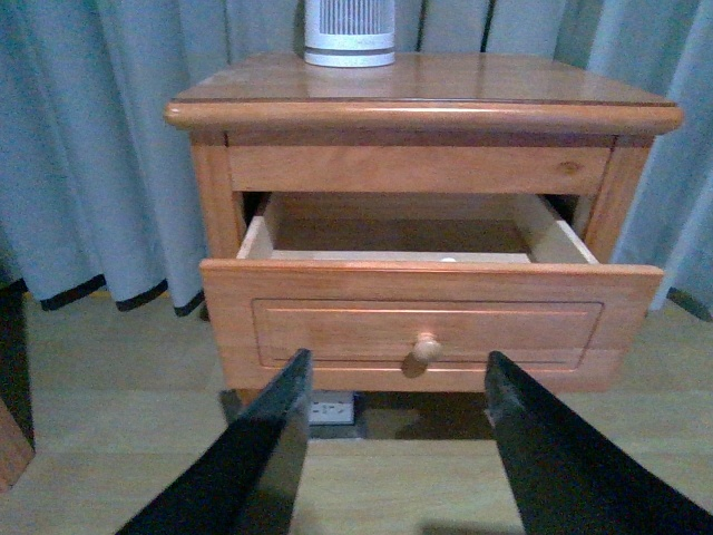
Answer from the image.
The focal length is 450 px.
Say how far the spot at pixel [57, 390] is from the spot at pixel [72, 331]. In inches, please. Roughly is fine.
They're about 6 inches apart.
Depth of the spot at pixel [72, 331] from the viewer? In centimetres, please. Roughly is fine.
87 centimetres or so.
